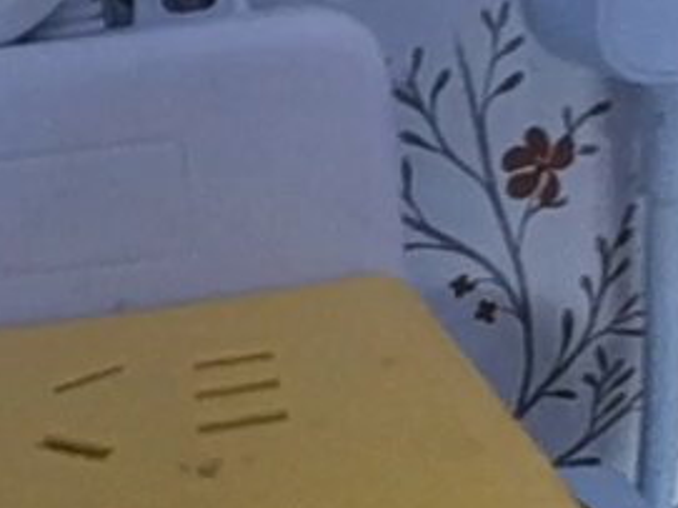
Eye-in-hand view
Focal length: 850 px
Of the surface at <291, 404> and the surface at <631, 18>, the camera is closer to the surface at <291, 404>.
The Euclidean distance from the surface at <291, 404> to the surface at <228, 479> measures 1 cm.
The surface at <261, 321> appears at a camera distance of 9 cm.
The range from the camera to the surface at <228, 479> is 6 cm.
